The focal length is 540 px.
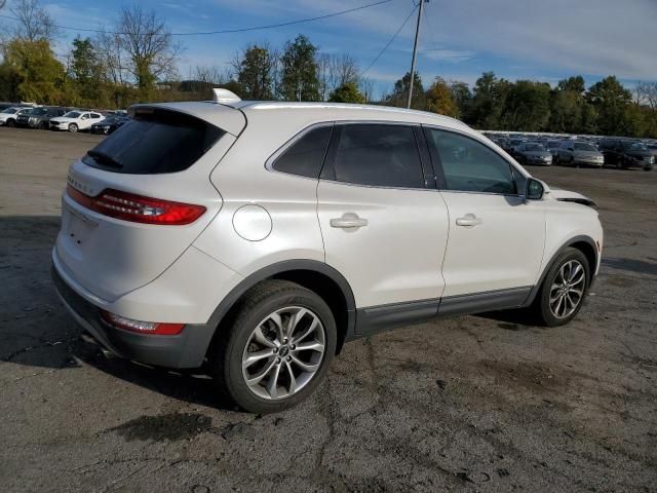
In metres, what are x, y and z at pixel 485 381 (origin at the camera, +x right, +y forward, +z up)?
(1.12, 3.86, -0.96)

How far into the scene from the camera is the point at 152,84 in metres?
57.7

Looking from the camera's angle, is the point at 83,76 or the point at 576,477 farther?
the point at 83,76

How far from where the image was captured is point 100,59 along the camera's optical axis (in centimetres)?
6391

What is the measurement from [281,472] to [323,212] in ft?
4.77

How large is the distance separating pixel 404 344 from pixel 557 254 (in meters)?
1.60

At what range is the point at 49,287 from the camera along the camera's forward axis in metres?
5.02

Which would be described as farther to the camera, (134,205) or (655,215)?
(655,215)

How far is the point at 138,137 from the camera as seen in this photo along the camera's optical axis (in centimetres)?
330

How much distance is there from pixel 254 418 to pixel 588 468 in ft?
6.14

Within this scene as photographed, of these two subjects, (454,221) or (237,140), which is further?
(454,221)

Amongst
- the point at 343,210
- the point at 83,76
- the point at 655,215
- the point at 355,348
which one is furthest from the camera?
the point at 83,76

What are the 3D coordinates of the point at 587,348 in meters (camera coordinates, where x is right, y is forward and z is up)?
(2.20, 4.61, -0.87)

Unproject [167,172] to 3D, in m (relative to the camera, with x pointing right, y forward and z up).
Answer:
(-0.86, 2.92, 0.40)

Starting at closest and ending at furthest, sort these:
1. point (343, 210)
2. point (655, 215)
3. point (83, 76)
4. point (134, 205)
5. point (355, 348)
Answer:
point (134, 205) < point (343, 210) < point (355, 348) < point (655, 215) < point (83, 76)

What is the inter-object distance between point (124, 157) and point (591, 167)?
38602 millimetres

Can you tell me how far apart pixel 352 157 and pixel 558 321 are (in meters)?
2.79

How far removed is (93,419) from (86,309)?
637 mm

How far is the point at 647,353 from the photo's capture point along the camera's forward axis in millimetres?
4539

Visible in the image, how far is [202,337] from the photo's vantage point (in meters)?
2.95

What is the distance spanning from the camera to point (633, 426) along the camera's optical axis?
337 cm

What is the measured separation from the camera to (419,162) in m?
3.84

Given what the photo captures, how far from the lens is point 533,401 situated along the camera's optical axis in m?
3.63
